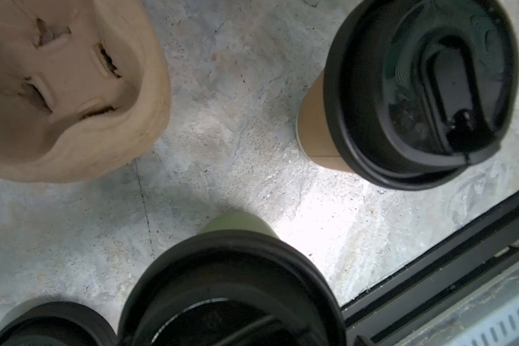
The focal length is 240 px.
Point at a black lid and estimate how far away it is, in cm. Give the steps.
Position in the image: (421, 67)
Edges: (324, 87), (516, 87)
Size in the image = 516 − 324 = 192 px
True size ≈ 8.1 cm
Depth = focal length × true size / size in the image = 240 × 8.1 / 192 = 10.1 cm
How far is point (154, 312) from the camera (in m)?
0.08
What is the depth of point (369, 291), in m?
0.22
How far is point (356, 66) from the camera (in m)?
0.10
